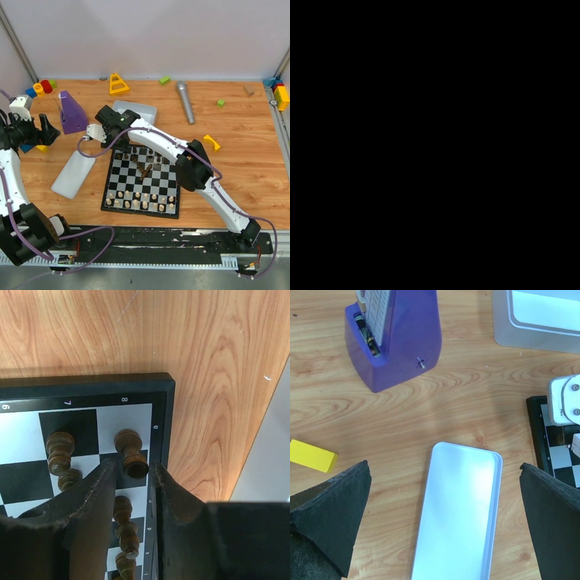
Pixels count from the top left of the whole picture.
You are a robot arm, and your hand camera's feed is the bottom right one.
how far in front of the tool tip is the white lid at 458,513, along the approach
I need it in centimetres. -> 6.0
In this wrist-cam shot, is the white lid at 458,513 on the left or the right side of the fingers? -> right
